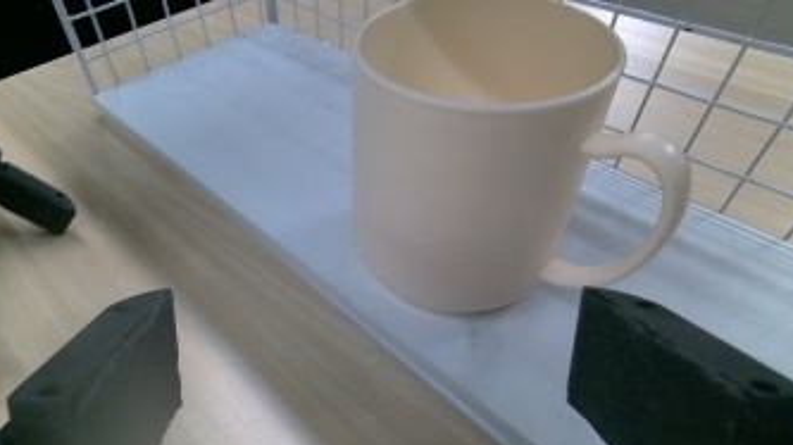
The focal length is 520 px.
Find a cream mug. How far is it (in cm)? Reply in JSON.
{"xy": [486, 77], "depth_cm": 20.2}
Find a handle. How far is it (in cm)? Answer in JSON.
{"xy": [646, 148], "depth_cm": 13.6}
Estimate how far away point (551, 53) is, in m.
0.181
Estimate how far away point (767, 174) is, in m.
0.269
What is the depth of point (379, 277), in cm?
21.1
